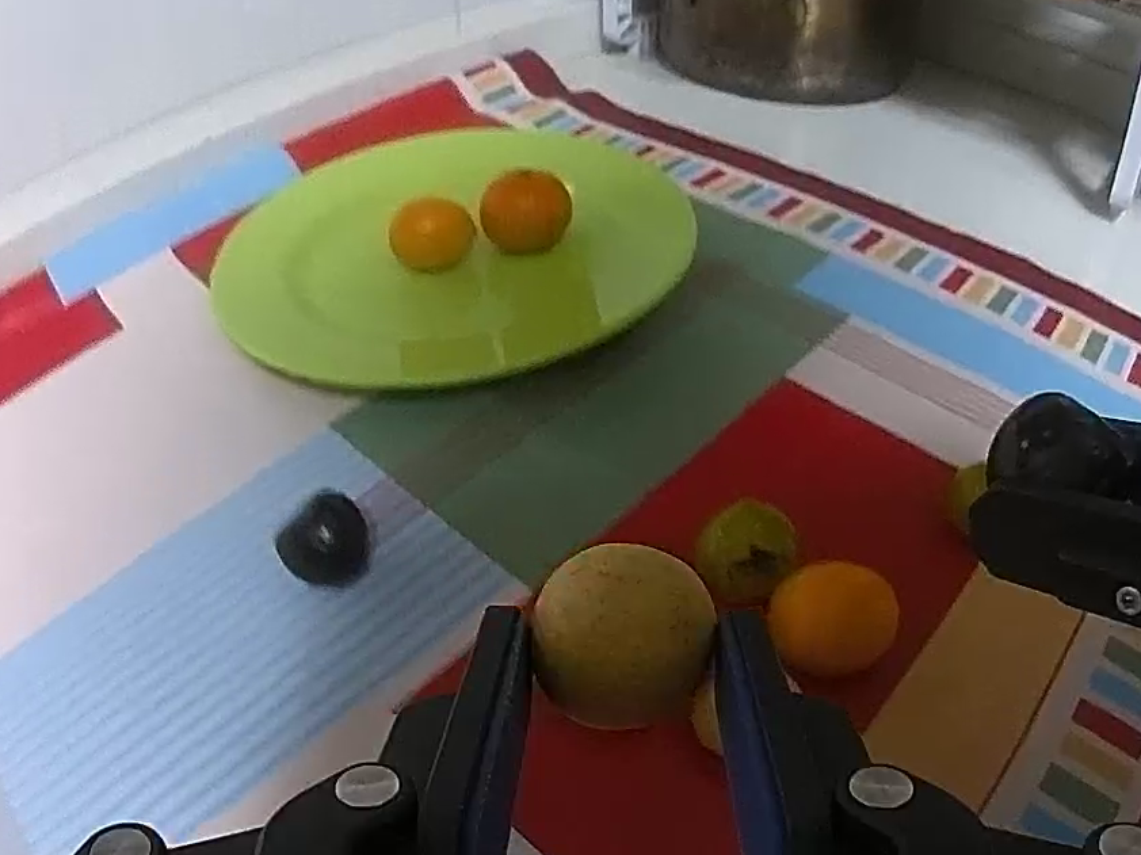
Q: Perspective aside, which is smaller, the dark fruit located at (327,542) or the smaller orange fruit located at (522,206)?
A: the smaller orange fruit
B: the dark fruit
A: B
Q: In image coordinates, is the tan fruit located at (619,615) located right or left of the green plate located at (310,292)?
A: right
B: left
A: A
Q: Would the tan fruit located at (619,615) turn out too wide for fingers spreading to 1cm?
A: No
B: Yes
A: B
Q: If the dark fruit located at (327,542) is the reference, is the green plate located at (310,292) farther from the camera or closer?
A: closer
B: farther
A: B
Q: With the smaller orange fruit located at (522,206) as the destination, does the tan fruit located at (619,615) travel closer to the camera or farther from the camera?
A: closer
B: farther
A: B
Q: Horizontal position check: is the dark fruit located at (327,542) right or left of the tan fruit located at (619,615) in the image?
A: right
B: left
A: B
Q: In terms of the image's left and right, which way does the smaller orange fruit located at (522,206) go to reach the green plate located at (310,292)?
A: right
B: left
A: B
